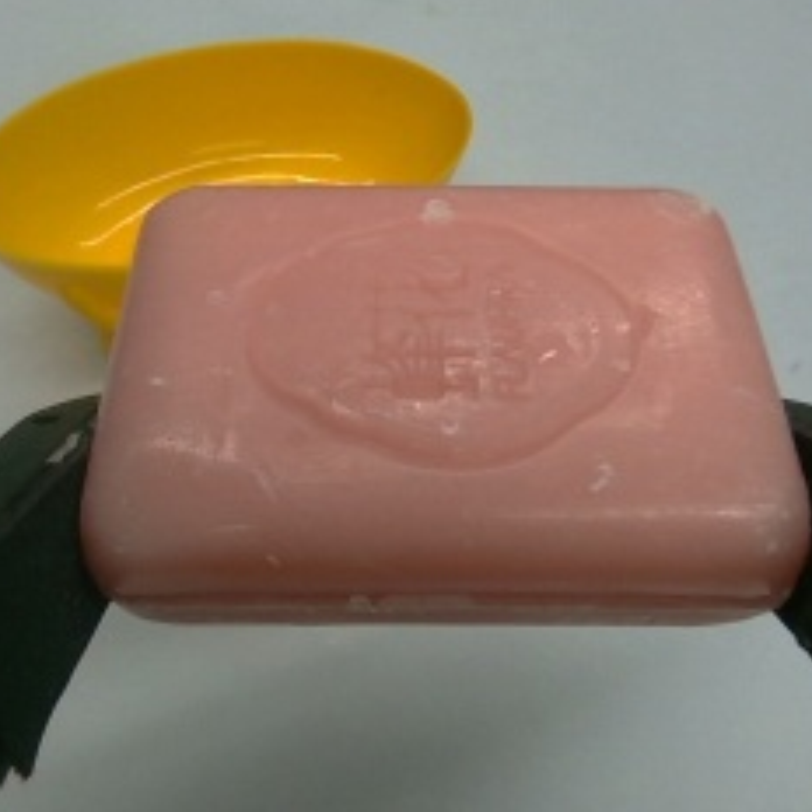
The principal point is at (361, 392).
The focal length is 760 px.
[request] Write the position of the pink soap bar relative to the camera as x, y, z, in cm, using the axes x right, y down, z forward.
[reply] 0.8, 0.4, 7.6
